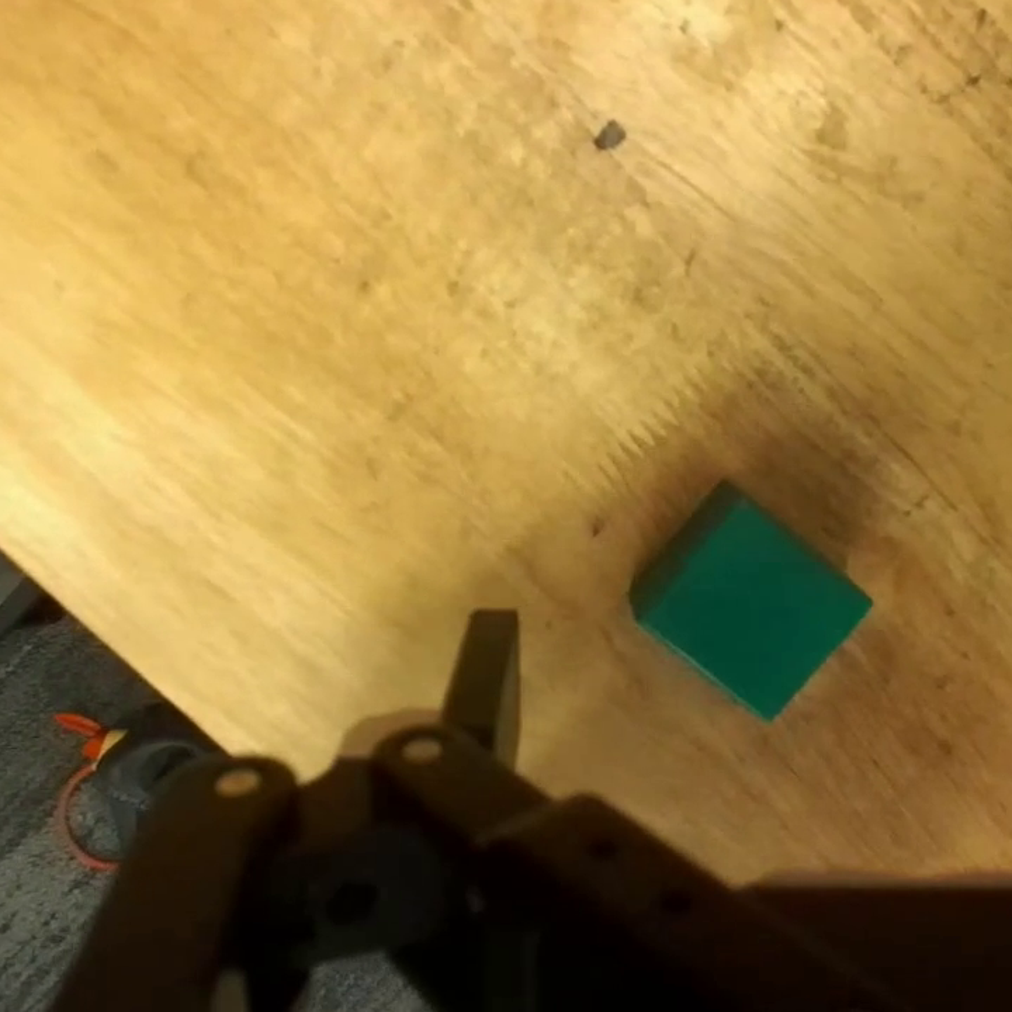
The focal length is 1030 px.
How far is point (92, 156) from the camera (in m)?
0.201
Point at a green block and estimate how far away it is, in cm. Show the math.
Pixel: (748, 602)
Edge pixels: (694, 665), (798, 538)
Apparent span = √((798 − 694)² + (665 − 538)²) = 164 px
True span ≈ 3.1 cm
Depth = focal length × true span ÷ apparent span = 1030 × 3.1 ÷ 164 = 19.5 cm
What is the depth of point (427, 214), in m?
0.204
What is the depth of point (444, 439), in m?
0.212
